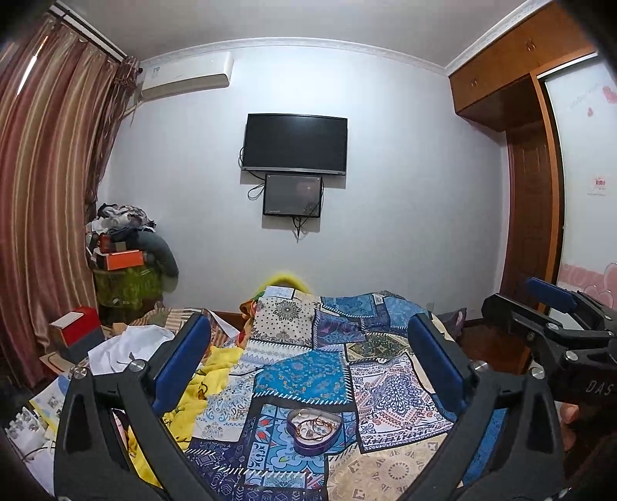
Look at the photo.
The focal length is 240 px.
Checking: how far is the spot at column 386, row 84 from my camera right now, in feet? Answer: 5.2
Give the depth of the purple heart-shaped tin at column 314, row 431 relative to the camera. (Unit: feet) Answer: 1.1
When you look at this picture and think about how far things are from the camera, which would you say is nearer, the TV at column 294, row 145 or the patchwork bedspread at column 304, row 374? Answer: patchwork bedspread
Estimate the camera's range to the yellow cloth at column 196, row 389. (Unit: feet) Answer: 1.7
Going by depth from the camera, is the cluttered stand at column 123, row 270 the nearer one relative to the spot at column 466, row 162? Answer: yes
